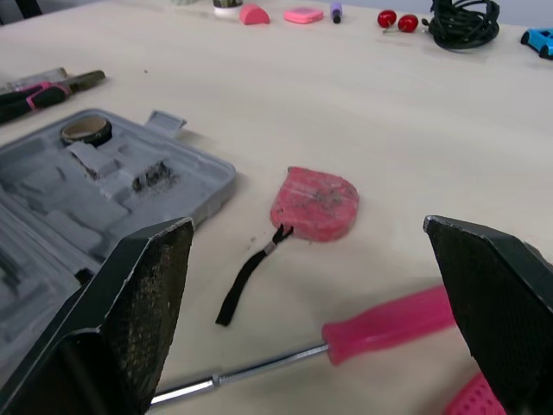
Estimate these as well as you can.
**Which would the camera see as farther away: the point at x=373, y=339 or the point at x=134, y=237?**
point at x=373, y=339

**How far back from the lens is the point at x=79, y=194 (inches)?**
10.5

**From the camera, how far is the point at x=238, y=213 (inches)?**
9.8

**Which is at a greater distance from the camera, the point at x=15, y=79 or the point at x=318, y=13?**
point at x=318, y=13

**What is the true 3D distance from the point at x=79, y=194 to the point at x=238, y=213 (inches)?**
5.1

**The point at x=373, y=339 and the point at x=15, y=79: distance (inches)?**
21.6

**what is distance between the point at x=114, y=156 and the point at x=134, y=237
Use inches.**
10.0

